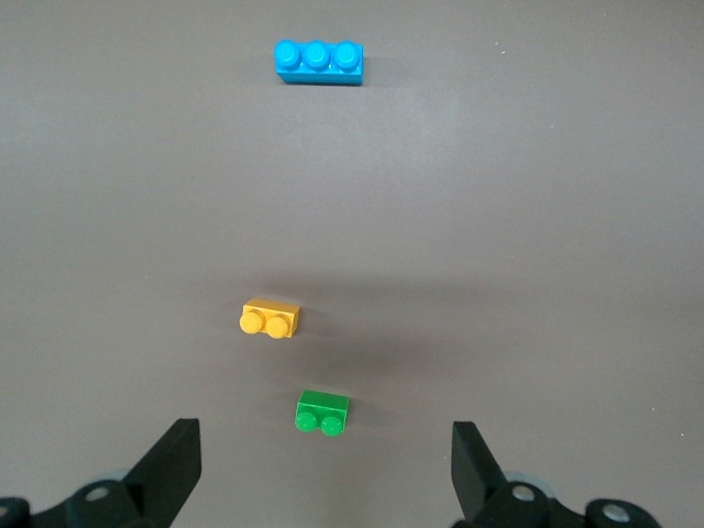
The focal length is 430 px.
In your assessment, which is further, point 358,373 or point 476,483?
point 358,373

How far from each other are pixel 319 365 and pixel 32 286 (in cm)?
39.5

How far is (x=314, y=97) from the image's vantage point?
19.78 inches

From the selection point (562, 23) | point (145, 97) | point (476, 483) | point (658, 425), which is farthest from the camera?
point (658, 425)

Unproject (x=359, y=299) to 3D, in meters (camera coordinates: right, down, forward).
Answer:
(0.005, 0.039, 0.542)

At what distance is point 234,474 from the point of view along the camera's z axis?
1.953ft

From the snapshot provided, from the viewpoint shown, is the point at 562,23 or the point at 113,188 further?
the point at 113,188

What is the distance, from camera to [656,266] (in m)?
0.517

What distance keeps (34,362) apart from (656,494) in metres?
0.862

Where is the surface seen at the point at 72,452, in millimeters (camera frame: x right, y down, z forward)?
(-403, 262, 601)

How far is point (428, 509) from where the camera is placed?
590mm

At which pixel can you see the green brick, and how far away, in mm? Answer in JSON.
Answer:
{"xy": [321, 413], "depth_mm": 527}

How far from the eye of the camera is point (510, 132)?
0.499 m

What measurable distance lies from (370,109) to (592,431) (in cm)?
50.3

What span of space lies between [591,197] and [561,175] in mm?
45

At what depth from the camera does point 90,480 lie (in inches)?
23.90

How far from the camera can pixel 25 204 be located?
54.0 centimetres

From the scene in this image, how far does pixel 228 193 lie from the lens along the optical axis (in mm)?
526
